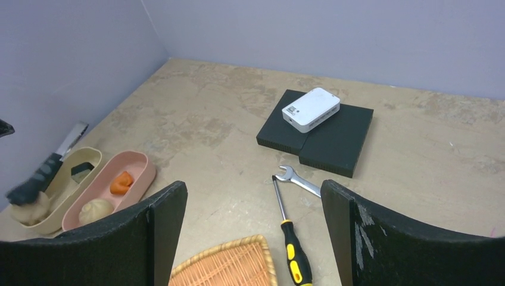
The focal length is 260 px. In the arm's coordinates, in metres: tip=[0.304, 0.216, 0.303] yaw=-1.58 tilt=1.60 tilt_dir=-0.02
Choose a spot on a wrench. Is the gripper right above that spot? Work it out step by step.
Wrench: pixel (290, 177)
Where the gripper would land: below the picture
Gap right in the picture ≈ 0.010 m
Gap up in the picture ≈ 0.211 m
Picture right, in the arm's axes = (cos(yaw), sin(yaw)) = (cos(-1.58), sin(-1.58)) = (-0.009, -1.000)
Picture up, in the arm's axes = (-sin(yaw), cos(yaw)) = (1.000, -0.009)
Move = gap right · picture right + gap up · picture up = 0.010 · (-0.009, -1.000) + 0.211 · (1.000, -0.009) = (0.211, -0.012) m
New position = tip + move = (0.304, 0.216) + (0.211, -0.012) = (0.515, 0.204) m
Distance to move = √(0.211² + (-0.012)²) = 0.211 m
Lined up (within 0.02 m)? 0.211 ≥ 0.02, so no
